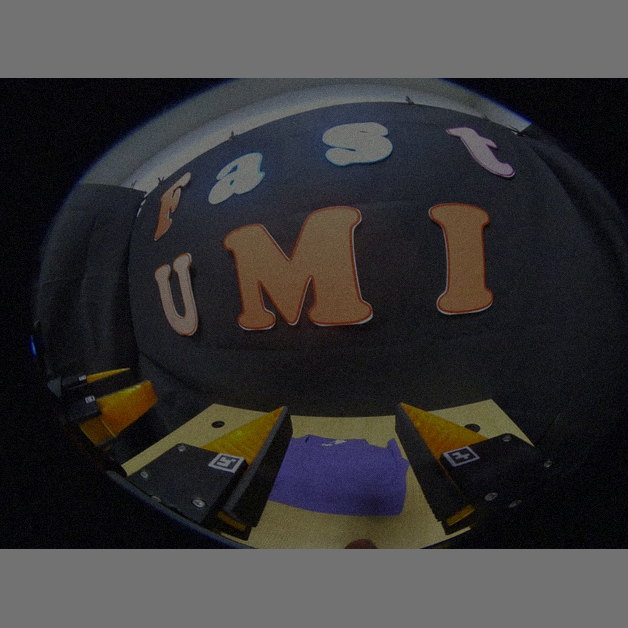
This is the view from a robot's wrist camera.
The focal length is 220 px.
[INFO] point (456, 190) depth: 328 mm.
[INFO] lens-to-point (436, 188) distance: 344 mm.
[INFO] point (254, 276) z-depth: 511 mm.
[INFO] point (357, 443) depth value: 464 mm.
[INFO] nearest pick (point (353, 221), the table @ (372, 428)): Point (353, 221).
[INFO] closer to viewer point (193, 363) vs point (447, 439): Point (447, 439).
